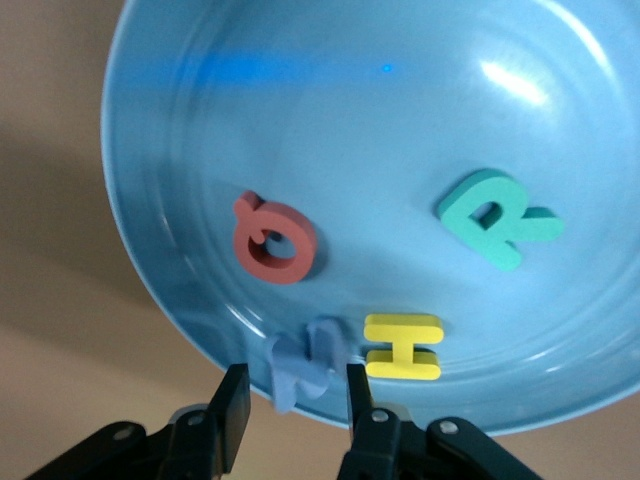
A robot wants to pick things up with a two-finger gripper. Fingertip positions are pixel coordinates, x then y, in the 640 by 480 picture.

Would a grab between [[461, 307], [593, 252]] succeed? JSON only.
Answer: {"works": false, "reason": "misses"}

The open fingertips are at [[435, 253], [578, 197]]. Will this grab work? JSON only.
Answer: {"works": true}

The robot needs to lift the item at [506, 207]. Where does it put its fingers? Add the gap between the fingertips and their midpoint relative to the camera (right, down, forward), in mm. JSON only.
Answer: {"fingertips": [[408, 278], [608, 136]], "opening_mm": 75, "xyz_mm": [58, -9, 128]}

